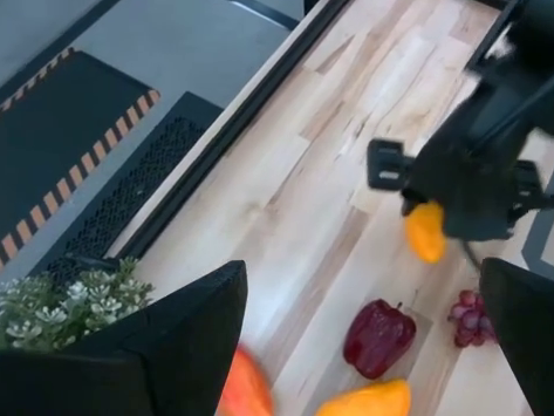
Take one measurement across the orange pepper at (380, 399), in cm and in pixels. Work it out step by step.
Real size ≈ 8.2 cm
Edge pixels: (334, 399), (410, 399)
Apparent size = 410 - 334 = 76 px
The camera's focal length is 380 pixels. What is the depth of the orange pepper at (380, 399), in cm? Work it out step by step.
Depth = focal length · real size / apparent size = 380 · 8.2 / 76 = 41.0 cm
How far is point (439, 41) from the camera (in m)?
0.653
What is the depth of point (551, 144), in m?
0.580
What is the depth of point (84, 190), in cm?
144.8
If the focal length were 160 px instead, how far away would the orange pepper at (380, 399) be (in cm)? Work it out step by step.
Depth = focal length · real size / apparent size = 160 · 8.2 / 76 = 17.3 cm
